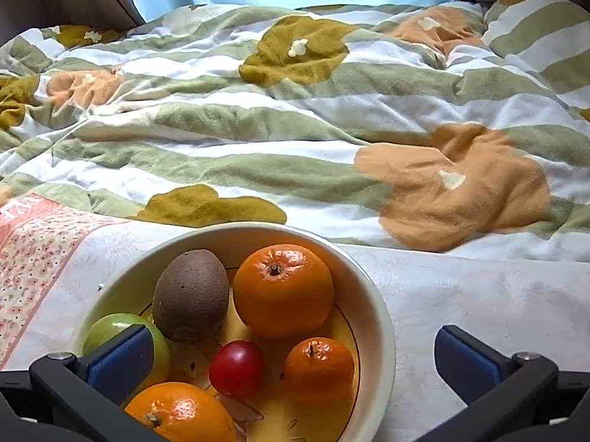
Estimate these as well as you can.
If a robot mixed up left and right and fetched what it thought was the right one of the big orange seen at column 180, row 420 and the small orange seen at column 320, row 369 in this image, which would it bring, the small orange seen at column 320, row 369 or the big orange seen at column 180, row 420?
the big orange

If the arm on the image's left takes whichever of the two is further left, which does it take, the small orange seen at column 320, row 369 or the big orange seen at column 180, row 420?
the big orange

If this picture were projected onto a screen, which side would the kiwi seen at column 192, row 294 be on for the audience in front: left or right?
left

